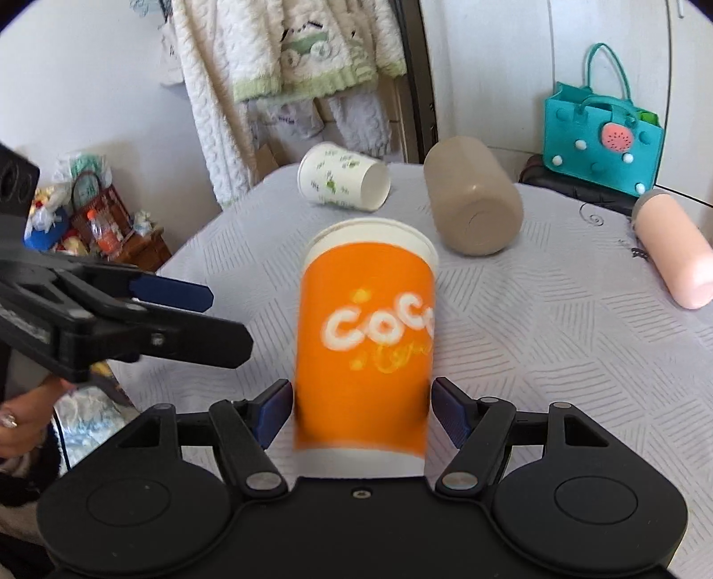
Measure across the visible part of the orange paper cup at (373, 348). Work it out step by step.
True size: about 6.2 cm
Edges: (296, 345), (432, 352)
Size in the image = sqrt((432 - 296)^2 + (352 - 345)^2) = 136 px
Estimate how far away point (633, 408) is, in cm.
15.3
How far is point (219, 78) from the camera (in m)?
0.71
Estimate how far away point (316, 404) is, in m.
0.13
